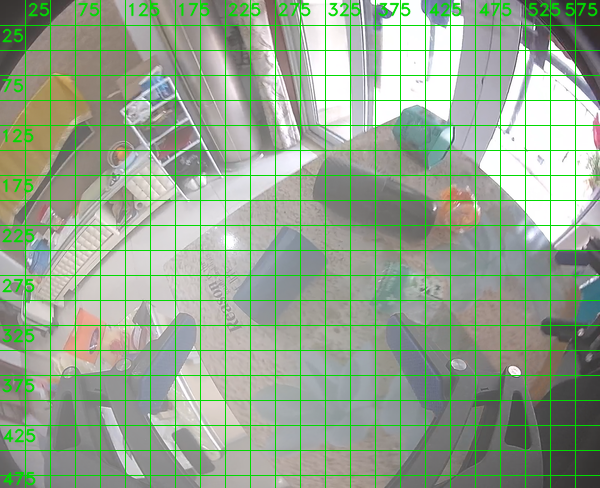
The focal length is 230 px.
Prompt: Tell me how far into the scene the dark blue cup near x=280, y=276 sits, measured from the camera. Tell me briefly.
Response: About 26.8 centimetres.

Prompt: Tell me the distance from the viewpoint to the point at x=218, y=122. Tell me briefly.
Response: The point at x=218, y=122 sits about 125.6 centimetres away.

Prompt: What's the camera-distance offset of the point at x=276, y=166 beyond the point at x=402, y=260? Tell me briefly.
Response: The point at x=276, y=166 sits 120.7 centimetres further back.

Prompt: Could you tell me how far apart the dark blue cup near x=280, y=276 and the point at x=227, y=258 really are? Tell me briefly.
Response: I'd say 13.5 centimetres.

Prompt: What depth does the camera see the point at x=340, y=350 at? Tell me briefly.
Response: Approximately 27.4 centimetres.

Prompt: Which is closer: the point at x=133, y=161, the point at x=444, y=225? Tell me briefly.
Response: The nearer one is the point at x=444, y=225.

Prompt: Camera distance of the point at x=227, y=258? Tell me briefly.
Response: Maybe 36.4 centimetres.

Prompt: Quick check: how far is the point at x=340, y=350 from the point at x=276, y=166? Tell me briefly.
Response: Close to 144.2 centimetres.

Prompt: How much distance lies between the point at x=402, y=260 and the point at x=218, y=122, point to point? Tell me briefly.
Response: Roughly 141.6 centimetres in a straight line.

